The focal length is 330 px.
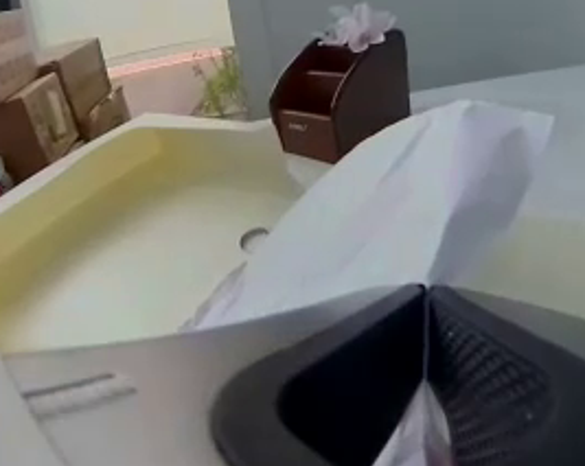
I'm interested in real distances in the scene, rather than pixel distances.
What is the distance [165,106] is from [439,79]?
1.106 meters

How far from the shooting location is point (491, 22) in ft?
2.662

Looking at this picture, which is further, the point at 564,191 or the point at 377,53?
the point at 377,53

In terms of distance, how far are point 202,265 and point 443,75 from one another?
3.363ft

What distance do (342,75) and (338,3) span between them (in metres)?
0.676

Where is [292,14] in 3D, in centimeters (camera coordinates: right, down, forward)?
(-4.0, -60.4, 83.1)

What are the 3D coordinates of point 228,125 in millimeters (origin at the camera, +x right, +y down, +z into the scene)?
(-68, -103, 338)

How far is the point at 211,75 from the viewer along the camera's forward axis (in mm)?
1298

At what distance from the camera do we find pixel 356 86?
0.312 m

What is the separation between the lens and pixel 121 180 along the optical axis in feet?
1.280

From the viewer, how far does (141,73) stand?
4.177ft

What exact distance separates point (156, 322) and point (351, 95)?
0.257 metres

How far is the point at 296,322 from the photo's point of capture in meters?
0.095

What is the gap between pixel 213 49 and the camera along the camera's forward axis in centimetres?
119.6

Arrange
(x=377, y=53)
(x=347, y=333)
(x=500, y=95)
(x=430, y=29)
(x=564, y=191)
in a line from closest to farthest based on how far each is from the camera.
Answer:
(x=347, y=333) → (x=564, y=191) → (x=377, y=53) → (x=500, y=95) → (x=430, y=29)

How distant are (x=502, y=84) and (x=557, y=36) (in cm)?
88.1

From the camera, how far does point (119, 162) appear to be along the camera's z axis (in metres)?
0.386

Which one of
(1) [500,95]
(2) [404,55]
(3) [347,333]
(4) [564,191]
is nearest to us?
(3) [347,333]

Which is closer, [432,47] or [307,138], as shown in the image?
[307,138]

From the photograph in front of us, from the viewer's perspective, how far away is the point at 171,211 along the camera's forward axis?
13.59 inches

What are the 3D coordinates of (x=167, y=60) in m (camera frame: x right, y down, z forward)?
(-0.518, -0.614, 1.212)

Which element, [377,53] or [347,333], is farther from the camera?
[377,53]

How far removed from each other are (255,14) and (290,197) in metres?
0.770
